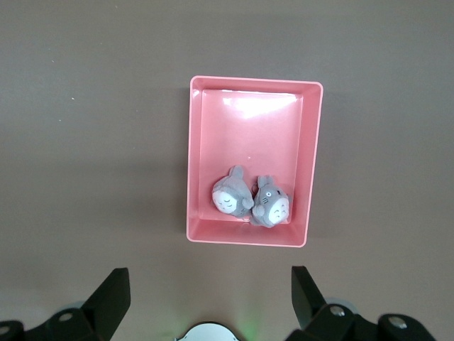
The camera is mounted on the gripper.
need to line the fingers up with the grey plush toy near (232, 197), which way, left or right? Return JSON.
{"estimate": "right"}
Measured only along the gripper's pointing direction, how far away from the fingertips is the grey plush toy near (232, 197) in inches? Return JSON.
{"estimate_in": 15.5}
